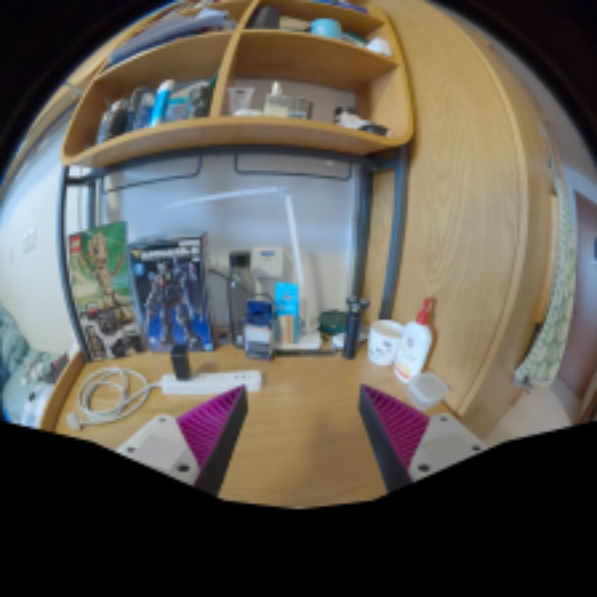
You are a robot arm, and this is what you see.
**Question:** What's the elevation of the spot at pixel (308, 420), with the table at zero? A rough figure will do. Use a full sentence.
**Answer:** Measured up from the table, the spot at pixel (308, 420) is at 0 cm.

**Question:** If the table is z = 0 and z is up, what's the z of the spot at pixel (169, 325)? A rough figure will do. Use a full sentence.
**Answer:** Measured up from the table, the spot at pixel (169, 325) is at 9 cm.

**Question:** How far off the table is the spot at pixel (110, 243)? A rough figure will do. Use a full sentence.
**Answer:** Measured up from the table, the spot at pixel (110, 243) is at 31 cm.

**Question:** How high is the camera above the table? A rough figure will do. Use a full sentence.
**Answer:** The camera is 36 cm above the table.

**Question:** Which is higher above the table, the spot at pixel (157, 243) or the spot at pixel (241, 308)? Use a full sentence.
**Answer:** Of the spot at pixel (157, 243) and the spot at pixel (241, 308), the spot at pixel (157, 243) is higher.

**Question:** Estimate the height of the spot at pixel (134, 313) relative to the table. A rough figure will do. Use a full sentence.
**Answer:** Relative to the table, the height of the spot at pixel (134, 313) is 12 cm.

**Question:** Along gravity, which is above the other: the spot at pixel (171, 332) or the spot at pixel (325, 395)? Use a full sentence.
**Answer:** Of the spot at pixel (171, 332) and the spot at pixel (325, 395), the spot at pixel (171, 332) is higher.

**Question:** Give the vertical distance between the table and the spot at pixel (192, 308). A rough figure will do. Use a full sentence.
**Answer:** The spot at pixel (192, 308) is 13 cm above the table.

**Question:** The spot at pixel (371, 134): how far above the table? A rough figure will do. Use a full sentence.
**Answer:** The spot at pixel (371, 134) is 54 cm above the table.

